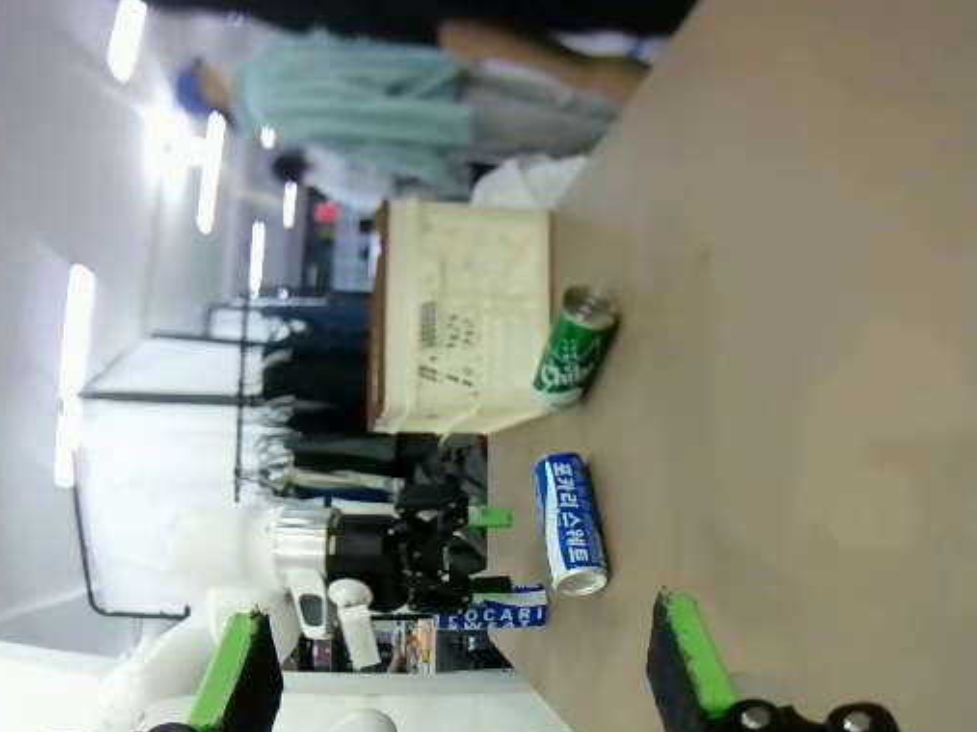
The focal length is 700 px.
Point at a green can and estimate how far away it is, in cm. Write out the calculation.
Position in the image: (575, 349)
Edge pixels: (549, 339), (602, 358)
Apparent size = √((602 - 549)² + (358 - 339)²) = 56 px
Physical size ≈ 5.3 cm
Distance from the camera = focal length · physical size / apparent size = 700 · 5.3 / 56 = 66.2 cm
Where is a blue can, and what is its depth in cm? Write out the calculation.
Position in the image: (575, 526)
Edge pixels: (558, 455), (583, 594)
Apparent size = √((583 - 558)² + (594 - 455)²) = 141 px
Physical size ≈ 13.4 cm
Distance from the camera = focal length · physical size / apparent size = 700 · 13.4 / 141 = 66.5 cm
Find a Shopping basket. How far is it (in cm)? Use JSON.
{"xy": [469, 338], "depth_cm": 81.3}
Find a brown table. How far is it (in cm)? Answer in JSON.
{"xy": [823, 309], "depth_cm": 32.3}
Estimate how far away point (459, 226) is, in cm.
80.4
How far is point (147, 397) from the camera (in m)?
2.329
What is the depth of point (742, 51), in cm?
38.8
